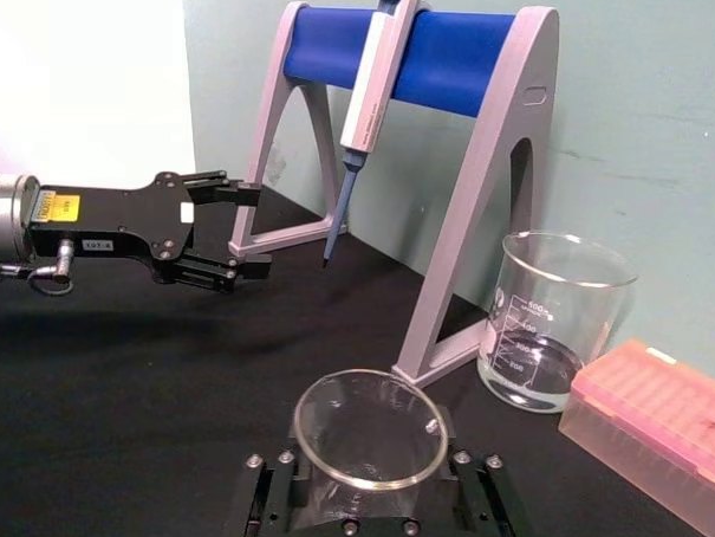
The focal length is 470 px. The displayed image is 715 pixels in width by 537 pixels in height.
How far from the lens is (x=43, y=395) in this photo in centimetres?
32.7

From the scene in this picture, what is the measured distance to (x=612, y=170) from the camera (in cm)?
36.8

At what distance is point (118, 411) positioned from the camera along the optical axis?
0.321m

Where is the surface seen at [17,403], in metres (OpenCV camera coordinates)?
(-0.239, 0.095, 0.319)

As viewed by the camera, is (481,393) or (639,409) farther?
(481,393)

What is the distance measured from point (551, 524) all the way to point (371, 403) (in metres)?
0.194

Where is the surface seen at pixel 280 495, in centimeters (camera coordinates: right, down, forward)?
(-2.1, 6.1, 12.4)

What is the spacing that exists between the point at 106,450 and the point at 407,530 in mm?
261

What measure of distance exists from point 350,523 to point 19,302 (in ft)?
1.489

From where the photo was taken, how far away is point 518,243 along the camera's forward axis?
0.380 metres

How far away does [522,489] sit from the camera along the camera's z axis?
297 millimetres

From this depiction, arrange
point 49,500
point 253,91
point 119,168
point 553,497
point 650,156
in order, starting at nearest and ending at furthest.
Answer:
point 49,500 < point 553,497 < point 650,156 < point 253,91 < point 119,168

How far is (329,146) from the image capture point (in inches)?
22.54

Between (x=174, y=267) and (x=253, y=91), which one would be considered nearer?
(x=174, y=267)

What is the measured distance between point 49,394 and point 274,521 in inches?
11.56

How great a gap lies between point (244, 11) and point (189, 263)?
0.608m

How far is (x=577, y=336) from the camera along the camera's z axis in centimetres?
32.9

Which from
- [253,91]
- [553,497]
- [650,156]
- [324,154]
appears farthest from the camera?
[253,91]

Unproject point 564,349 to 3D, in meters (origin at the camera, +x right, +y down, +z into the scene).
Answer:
(0.148, 0.058, 0.334)

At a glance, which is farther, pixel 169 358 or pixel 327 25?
pixel 327 25

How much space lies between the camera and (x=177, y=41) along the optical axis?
93.4 centimetres

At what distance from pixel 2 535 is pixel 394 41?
397 millimetres

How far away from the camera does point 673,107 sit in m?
0.327
